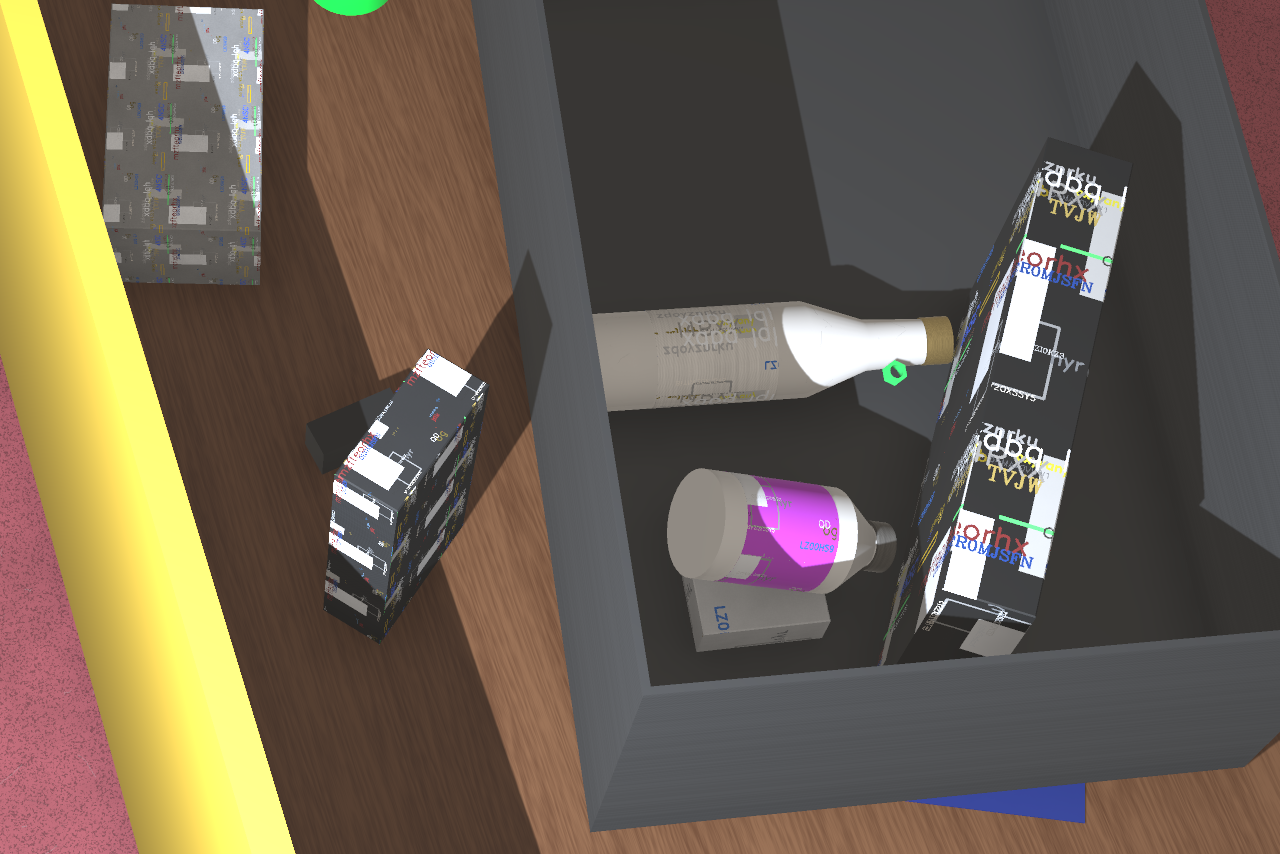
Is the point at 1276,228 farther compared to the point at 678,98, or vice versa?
the point at 1276,228

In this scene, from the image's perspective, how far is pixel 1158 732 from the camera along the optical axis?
151.1 cm

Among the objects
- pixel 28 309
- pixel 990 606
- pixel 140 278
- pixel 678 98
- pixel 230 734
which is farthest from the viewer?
pixel 28 309

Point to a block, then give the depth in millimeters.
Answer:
(342,430), 1587 millimeters

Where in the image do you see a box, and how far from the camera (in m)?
(402, 495), 1.399 m

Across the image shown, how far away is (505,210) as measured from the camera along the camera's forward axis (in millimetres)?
1683

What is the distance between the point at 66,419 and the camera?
1.80 m

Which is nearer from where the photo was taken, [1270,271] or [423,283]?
[1270,271]

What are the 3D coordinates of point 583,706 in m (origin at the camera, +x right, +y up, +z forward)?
(-0.032, -0.159, 1.516)

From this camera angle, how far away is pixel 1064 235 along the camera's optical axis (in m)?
1.52

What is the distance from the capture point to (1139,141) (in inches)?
66.18

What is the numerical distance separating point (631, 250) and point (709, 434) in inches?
5.40

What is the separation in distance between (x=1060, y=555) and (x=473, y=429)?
402mm

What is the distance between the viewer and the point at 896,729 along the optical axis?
4.715 ft

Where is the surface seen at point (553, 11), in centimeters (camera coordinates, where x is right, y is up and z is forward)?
(-5.8, 27.7, 177.3)

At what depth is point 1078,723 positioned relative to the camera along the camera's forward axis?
4.838 ft

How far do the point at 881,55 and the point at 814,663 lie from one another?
447 millimetres

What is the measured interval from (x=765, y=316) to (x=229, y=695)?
0.46 m

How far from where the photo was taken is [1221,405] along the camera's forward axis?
158.4cm
